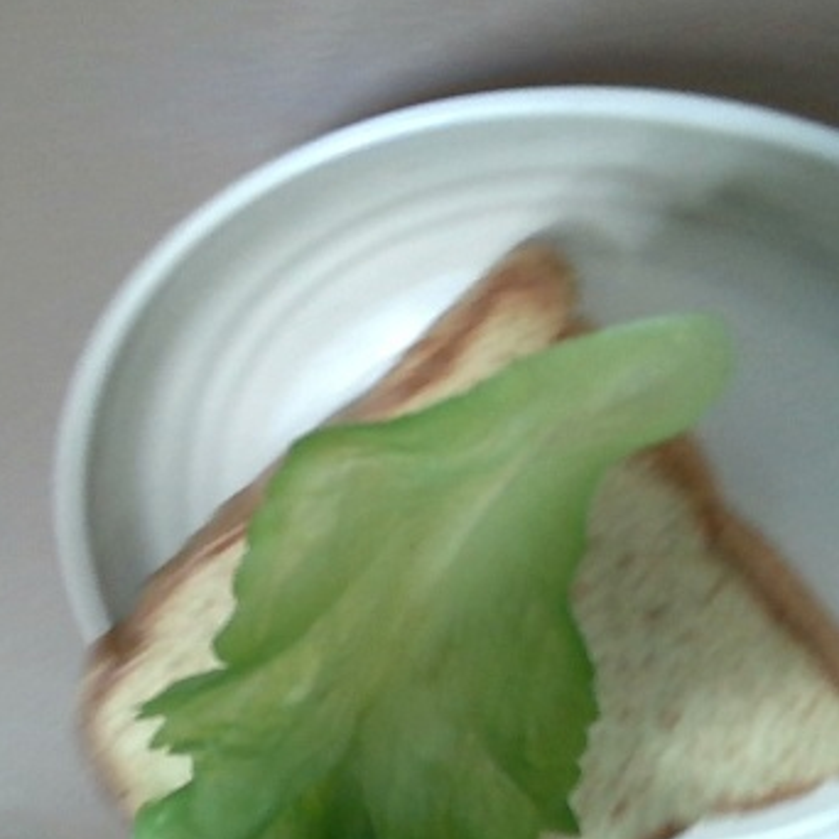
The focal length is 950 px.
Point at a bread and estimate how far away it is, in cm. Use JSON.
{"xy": [739, 700], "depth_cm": 16.5}
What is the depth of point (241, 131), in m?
0.16
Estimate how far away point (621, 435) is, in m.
0.12
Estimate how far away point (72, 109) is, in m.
0.17
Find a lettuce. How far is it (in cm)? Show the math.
Pixel: (391, 720)
Opposite edges: (224, 628), (582, 749)
Apparent size = √((582 - 224)² + (749 - 628)²) = 378 px
Real size ≈ 5.4 cm
Depth = focal length × real size / apparent size = 950 × 5.4 / 378 = 13.6 cm
